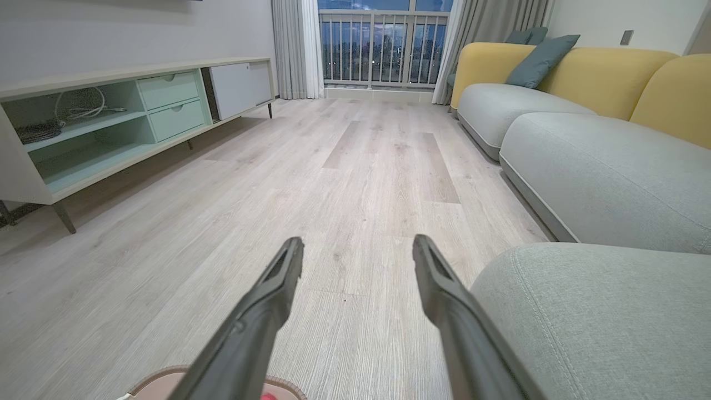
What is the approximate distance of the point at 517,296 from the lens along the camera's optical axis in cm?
39.1

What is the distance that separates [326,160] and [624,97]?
173.1cm

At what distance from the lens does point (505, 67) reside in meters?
2.576

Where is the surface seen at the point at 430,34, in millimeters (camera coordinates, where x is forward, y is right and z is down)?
(3691, 1018, -2225)

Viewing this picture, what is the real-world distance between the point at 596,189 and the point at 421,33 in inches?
142.75

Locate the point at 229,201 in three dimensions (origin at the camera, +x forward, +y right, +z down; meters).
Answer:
(1.306, -0.590, 0.005)

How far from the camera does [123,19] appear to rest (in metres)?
1.482

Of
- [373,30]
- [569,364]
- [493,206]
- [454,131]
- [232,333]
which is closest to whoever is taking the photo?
[232,333]

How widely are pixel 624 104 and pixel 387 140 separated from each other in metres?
1.432

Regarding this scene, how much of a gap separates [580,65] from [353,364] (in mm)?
2395

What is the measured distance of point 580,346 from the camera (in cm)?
29.9

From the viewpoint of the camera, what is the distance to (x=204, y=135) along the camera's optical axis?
220.8 cm

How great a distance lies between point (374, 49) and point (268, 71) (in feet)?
6.372

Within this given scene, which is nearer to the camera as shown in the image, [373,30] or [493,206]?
[493,206]

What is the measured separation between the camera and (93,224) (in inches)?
44.18

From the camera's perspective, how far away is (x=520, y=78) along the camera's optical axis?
235.6 centimetres

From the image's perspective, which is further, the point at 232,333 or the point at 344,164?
the point at 344,164

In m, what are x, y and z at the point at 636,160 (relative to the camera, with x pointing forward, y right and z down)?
(0.801, 0.837, -0.119)

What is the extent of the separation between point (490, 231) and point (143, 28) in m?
2.216

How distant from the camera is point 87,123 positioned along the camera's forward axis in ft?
3.632

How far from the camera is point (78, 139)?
134.5 cm

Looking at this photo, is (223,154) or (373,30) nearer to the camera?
(223,154)

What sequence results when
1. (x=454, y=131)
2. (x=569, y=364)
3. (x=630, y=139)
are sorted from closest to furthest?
(x=569, y=364) → (x=630, y=139) → (x=454, y=131)
